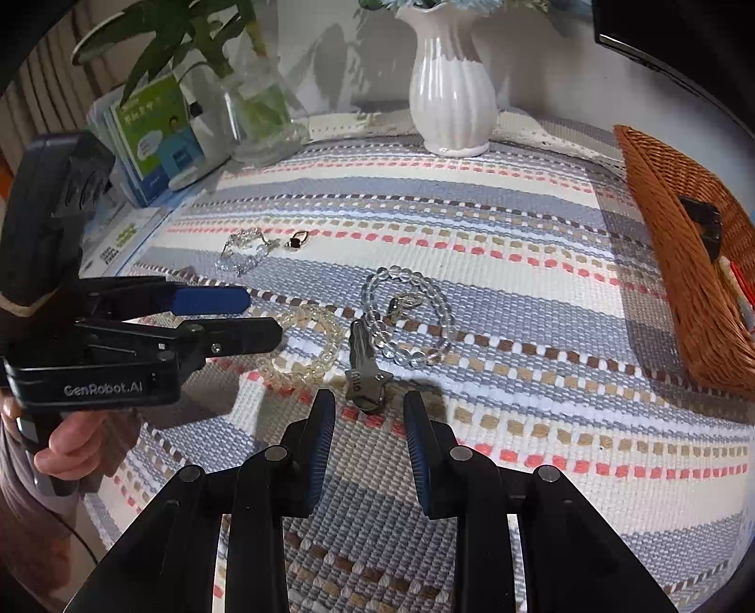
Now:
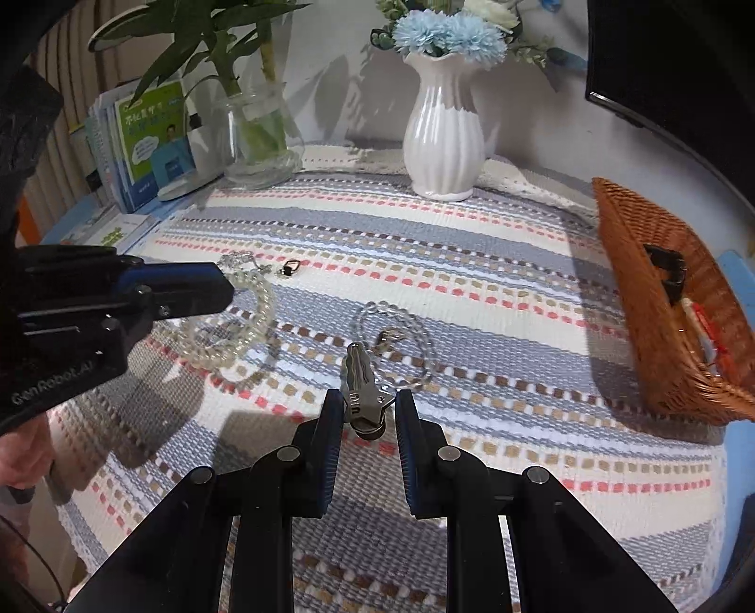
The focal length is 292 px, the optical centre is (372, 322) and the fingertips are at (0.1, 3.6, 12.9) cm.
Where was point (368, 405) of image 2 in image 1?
[368, 383]
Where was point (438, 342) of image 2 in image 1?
[457, 307]
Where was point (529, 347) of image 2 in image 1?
[559, 309]
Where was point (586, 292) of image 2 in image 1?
[619, 247]
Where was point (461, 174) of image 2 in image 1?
[474, 128]
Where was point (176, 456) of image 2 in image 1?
[188, 444]
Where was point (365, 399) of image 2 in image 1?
[366, 377]
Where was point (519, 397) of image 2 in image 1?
[549, 367]
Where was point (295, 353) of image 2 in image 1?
[304, 328]
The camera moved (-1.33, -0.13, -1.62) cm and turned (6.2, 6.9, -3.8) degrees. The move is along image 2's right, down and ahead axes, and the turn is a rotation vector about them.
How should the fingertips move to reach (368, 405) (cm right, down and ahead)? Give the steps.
In image 1: (368, 383)
Lens distortion: small
Corrected for the turn = (368, 383) rotated by (-6.2, -6.9, 3.8) degrees = (327, 416)
Parallax in x = 327 - 368 = -41 px
Pixels from centre = 327 - 372 = -45 px
Depth = (focal length · move right - pixels from centre · move ahead) / parallax = (292 · (-1.33) - (-45) · (-1.62)) / (-41) = (-388.36 - 72.9) / (-41) = -461.26 / (-41) = 11.3 cm
Right of the camera = (x - centre x) · depth / focal length = (368 - 372) · 11.3 / 292 = -0.2 cm
Down from the camera = (y - centre y) · depth / focal length = (405 - 322) · 11.3 / 292 = 3.2 cm
Offset = (right, down, depth) - fingertips = (-0.2, 3.2, 11.3) - (0.1, 3.6, 12.9) = (-0.3, -0.4, -1.6) cm
Would the fingertips close on that exact spot? yes
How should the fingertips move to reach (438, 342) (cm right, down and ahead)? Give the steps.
In image 1: (457, 307)
Lens distortion: small
Corrected for the turn = (457, 307) rotated by (-6.2, -6.9, 3.8) degrees = (420, 343)
Parallax in x = 420 - 438 = -18 px
Pixels from centre = 420 - 372 = 48 px
Depth = (focal length · move right - pixels from centre · move ahead) / parallax = (292 · (-1.33) - 48 · (-1.62)) / (-18) = (-388.36 - (-77.76)) / (-18) = -310.6 / (-18) = 17.3 cm
Right of the camera ≈ 4.0 cm
Down from the camera ≈ 1.3 cm
Offset = (right, down, depth) - fingertips = (4.0, 1.3, 17.3) - (0.1, 3.6, 12.9) = (3.9, -2.3, 4.4) cm
Would the fingertips close on that exact spot? no
